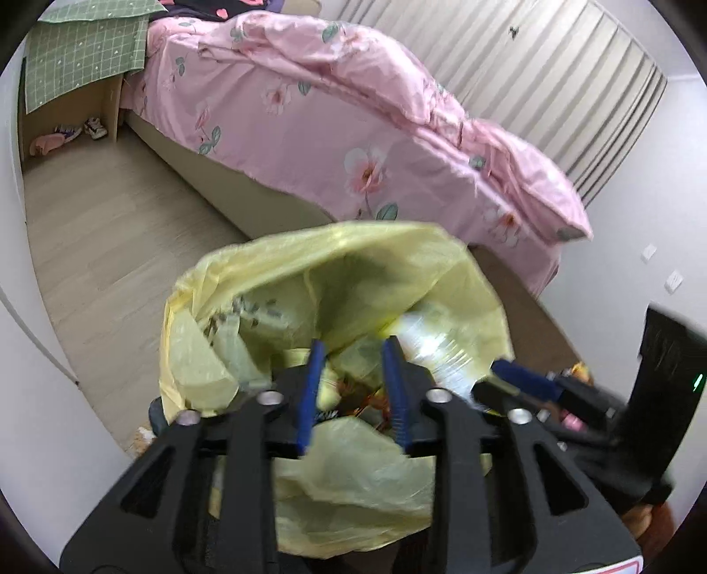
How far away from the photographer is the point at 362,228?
21.7cm

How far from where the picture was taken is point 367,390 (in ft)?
0.865

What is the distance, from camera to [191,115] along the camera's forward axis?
26.42 inches

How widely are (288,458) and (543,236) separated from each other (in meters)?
0.589

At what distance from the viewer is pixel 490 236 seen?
0.498 m

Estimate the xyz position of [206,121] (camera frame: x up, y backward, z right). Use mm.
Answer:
(508, -658, -453)

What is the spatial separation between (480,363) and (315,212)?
546 millimetres

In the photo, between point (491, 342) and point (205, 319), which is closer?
point (205, 319)

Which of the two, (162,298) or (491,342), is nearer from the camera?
(491,342)

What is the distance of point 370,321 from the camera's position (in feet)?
0.905

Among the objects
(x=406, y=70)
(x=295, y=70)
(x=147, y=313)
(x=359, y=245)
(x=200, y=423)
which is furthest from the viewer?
(x=147, y=313)

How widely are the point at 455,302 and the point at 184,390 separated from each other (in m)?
0.248

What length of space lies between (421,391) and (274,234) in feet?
2.452

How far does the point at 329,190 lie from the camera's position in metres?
0.613

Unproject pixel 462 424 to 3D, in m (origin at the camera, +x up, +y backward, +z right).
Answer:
(-0.039, -0.063, 0.031)

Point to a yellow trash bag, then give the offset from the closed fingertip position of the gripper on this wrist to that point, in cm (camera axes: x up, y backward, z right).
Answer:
(274, 274), offset (4.0, -5.1, -5.1)

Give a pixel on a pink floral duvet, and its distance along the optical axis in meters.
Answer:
(354, 133), 0.517 meters

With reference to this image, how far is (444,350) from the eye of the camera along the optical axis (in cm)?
24.1

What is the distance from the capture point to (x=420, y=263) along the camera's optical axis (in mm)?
261
